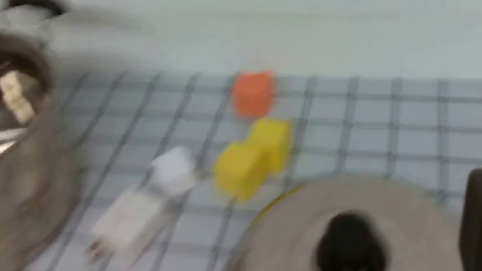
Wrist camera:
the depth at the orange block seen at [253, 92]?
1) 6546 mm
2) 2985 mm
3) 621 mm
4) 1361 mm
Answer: 3) 621 mm
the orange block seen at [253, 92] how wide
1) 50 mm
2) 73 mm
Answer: 1) 50 mm
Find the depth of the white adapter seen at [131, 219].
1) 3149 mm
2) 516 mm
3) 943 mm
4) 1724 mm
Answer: 2) 516 mm
